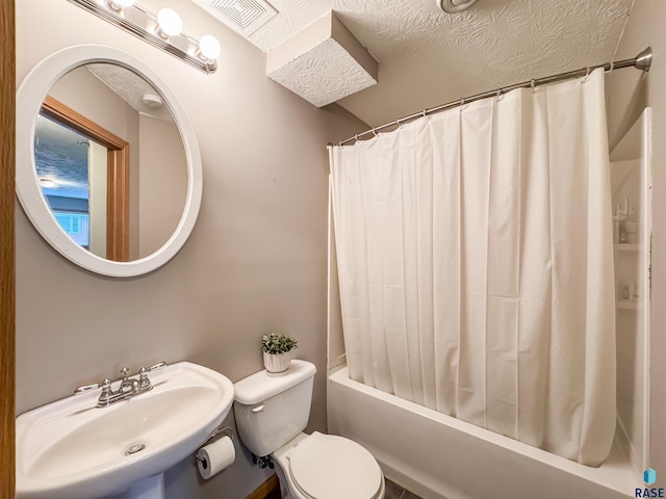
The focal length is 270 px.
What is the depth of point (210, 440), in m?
1.224
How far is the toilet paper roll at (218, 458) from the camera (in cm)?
105.3
